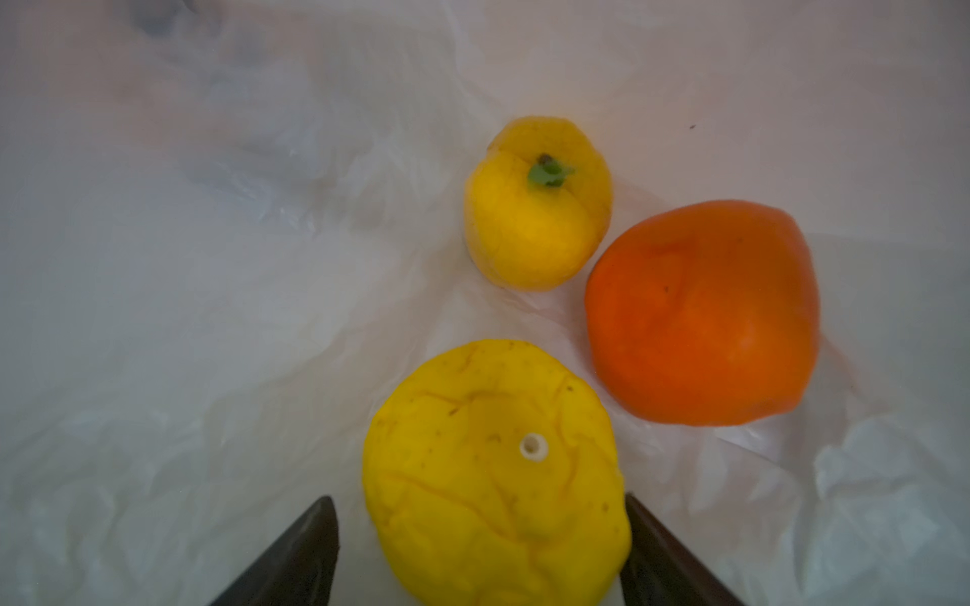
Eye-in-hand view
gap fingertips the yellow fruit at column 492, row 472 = 31 mm
